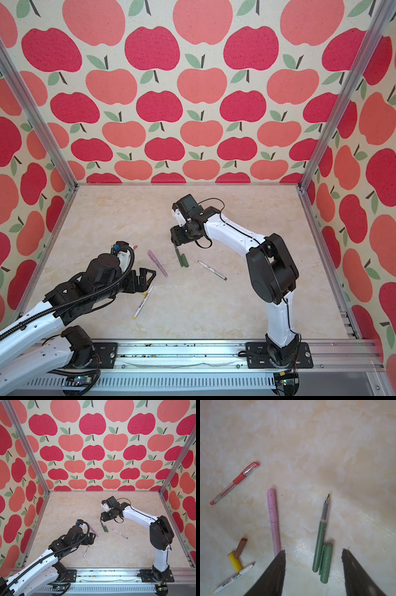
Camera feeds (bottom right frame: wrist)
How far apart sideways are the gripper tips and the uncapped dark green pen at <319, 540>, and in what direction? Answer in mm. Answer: right 11 mm
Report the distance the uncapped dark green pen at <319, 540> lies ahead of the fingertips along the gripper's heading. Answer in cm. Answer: 6.5 cm
